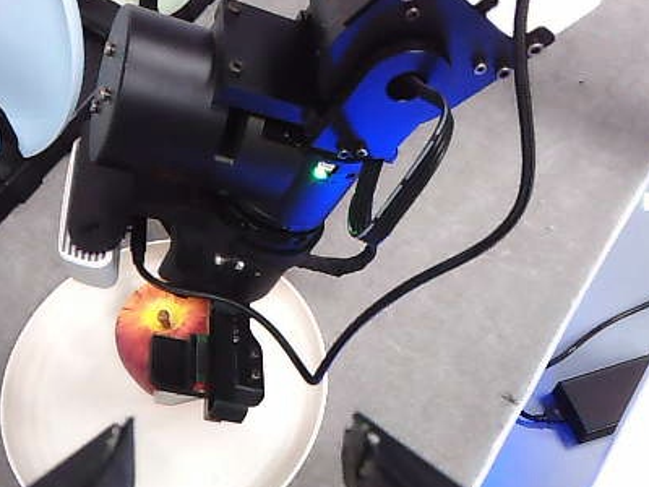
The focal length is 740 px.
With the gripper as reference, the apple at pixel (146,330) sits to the left.
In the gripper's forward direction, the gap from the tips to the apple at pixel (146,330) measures 24.3 cm.
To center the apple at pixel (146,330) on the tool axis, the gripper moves 5.0 cm to the left and 8.4 cm down.
